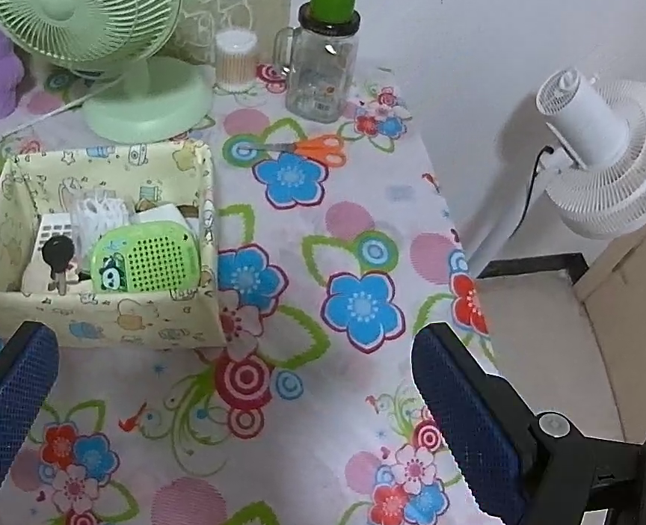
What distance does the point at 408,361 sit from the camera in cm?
41.2

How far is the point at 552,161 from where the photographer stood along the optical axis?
690 millimetres

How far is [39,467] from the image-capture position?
0.981ft

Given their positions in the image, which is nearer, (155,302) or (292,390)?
(155,302)

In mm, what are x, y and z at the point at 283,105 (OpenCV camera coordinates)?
(-49, -207, 582)

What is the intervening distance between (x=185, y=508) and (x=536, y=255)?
134.0 cm

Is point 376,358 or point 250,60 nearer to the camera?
point 376,358

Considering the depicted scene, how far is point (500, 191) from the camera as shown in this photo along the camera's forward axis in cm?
100.5

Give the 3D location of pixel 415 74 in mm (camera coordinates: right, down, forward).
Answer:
(162, -301, 704)

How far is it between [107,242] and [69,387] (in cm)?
13.5

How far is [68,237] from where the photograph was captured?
15.28 inches

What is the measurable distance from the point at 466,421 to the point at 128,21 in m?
0.401

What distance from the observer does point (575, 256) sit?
1.412 metres

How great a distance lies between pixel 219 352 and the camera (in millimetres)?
389

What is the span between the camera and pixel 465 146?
867mm

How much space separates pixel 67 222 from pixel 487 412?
42.6cm

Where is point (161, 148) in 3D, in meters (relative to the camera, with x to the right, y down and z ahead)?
(-0.141, -0.099, 0.376)

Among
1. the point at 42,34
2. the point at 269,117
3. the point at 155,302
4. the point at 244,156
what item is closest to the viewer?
the point at 155,302

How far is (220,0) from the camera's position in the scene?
1.774ft

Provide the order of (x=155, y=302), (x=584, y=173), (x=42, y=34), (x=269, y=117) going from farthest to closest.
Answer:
(x=584, y=173), (x=269, y=117), (x=42, y=34), (x=155, y=302)

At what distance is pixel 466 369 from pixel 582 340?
4.889 ft

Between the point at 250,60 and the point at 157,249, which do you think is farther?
the point at 250,60

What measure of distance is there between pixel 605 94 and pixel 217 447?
0.738m
